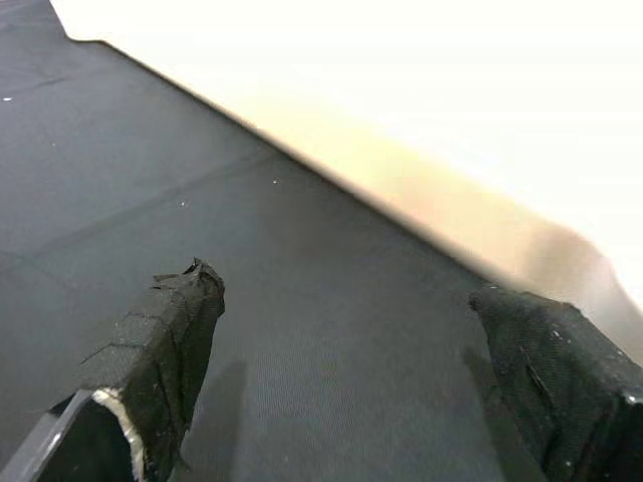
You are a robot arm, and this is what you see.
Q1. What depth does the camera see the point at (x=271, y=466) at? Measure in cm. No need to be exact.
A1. 12cm

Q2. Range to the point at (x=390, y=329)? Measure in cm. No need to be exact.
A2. 15cm

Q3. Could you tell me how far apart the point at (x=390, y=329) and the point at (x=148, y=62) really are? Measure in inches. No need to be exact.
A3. 11in

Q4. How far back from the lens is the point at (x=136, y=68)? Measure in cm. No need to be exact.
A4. 34cm

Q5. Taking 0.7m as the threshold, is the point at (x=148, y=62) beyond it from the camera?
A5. nope

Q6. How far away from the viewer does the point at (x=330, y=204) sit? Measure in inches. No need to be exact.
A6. 8in

